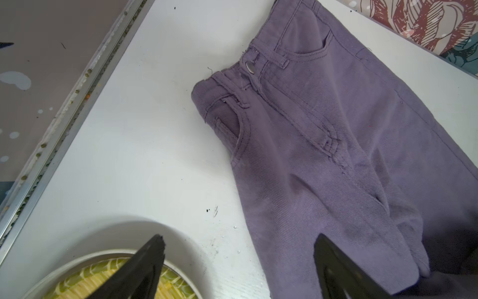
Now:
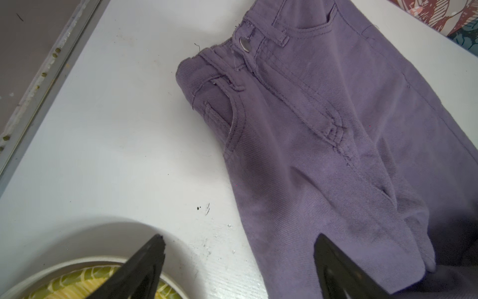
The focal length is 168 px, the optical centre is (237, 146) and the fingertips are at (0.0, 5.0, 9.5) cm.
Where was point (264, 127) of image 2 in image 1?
[266, 139]
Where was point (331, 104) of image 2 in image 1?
[327, 119]
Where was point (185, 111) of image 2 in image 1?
[198, 124]
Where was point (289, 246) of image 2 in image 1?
[288, 243]
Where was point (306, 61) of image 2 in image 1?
[304, 81]
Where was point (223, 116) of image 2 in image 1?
[232, 129]
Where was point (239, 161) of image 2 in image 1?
[245, 168]
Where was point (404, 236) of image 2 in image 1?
[396, 240]
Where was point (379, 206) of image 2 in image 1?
[372, 212]
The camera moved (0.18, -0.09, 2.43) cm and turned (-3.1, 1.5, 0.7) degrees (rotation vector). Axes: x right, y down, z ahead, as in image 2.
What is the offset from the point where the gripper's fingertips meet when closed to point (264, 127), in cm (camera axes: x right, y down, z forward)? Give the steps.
In image 1: (266, 139)
Lens distortion: small
Corrected for the turn = (266, 139) rotated by (3.1, -1.5, -0.7) degrees = (261, 130)
Parallax in x = 261 - 264 = -3 px, too small to triangulate
Estimated depth ≈ 15.6 cm
Right of the camera ≈ 2.4 cm
Down from the camera ≈ -1.6 cm
Offset = (right, down, depth) - fingertips = (2.4, -1.6, 15.6) - (0.0, 5.0, 9.5) = (2.4, -6.6, 6.1) cm
Between the fingers? no
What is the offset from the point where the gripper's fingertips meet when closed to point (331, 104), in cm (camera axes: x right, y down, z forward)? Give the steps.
In image 1: (327, 119)
Lens distortion: small
Corrected for the turn = (327, 119) rotated by (3.1, -1.5, -0.7) degrees = (322, 109)
Parallax in x = 322 - 331 = -9 px, too small to triangulate
Estimated depth ≈ 18.3 cm
Right of the camera ≈ 10.3 cm
Down from the camera ≈ -4.2 cm
Offset = (right, down, depth) - fingertips = (10.3, -4.2, 18.3) - (0.0, 5.0, 9.5) = (10.3, -9.2, 8.8) cm
Between the fingers? no
